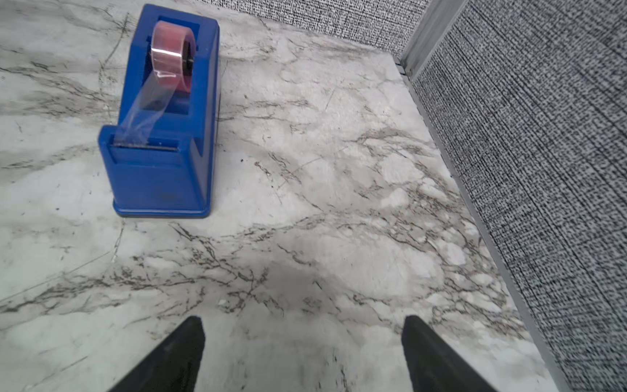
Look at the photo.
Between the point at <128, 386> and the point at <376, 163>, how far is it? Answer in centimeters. 26.5 cm.
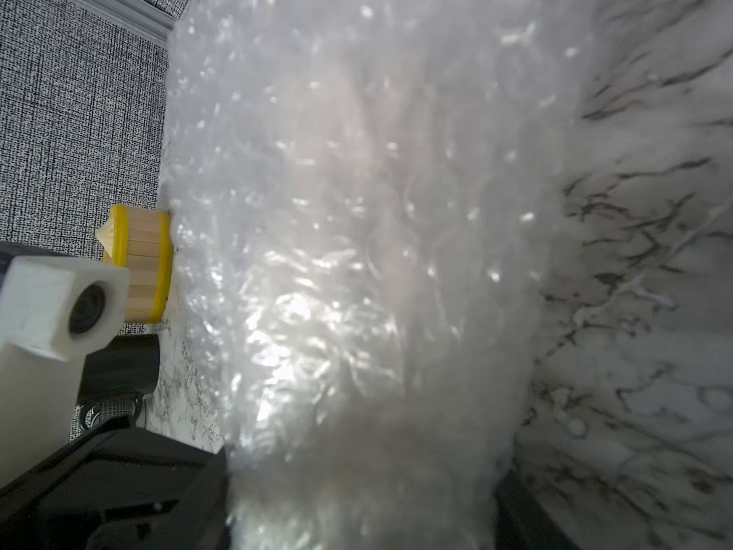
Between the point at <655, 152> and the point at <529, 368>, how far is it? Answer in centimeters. 6.1 cm.
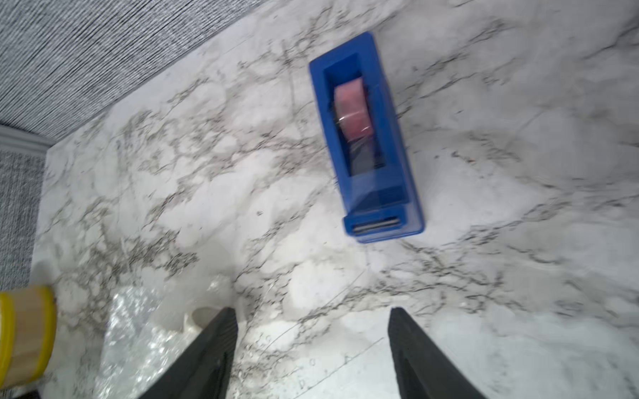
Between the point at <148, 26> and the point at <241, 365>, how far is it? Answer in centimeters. 49.4 cm.
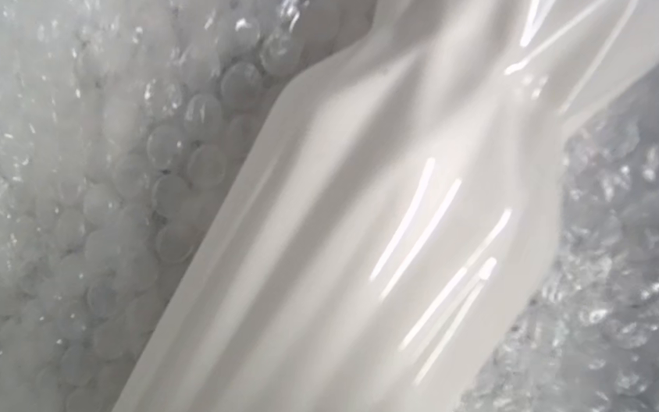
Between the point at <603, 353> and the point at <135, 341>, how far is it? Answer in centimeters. 12.9 cm.
